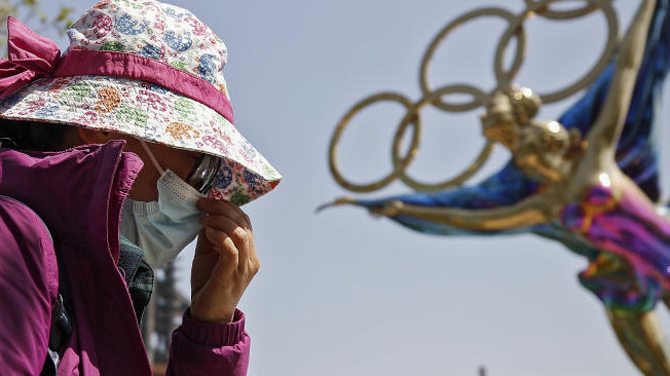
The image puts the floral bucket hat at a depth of 1.64 meters.
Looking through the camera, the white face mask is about 1.67 meters away.
